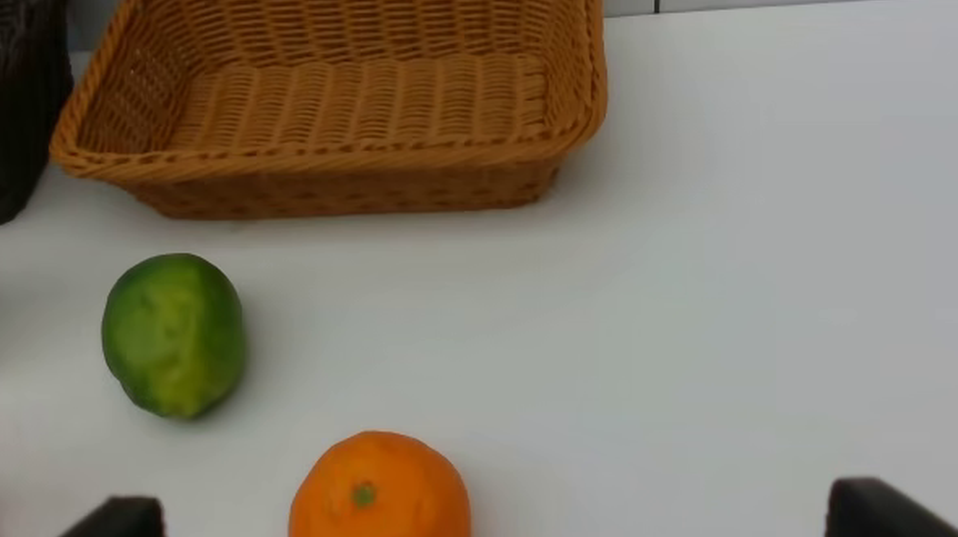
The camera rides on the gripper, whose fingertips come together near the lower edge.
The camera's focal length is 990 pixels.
lateral delta fingertips to the green lime located at column 174, row 323
Use cm. -> left 12
What's the lateral misalignment of the orange located at column 379, row 526 relative to the jaws? Use cm. -> left 3
The green lime located at column 174, row 323 — how far ahead of the fingertips along the approach axis? Use cm. Number only. -> 30
